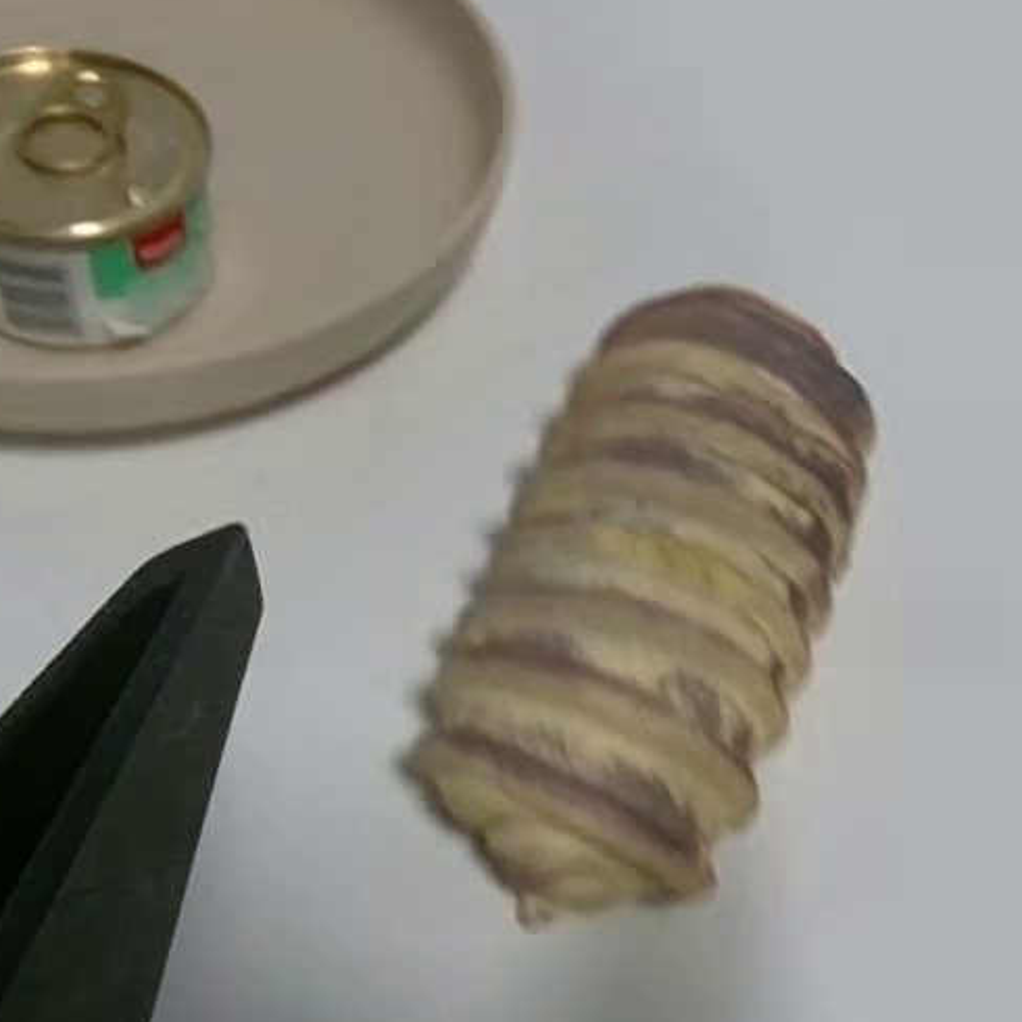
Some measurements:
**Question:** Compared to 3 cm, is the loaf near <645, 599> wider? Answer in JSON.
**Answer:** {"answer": true}

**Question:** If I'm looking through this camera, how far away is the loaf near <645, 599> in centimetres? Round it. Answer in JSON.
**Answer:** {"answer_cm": 25}

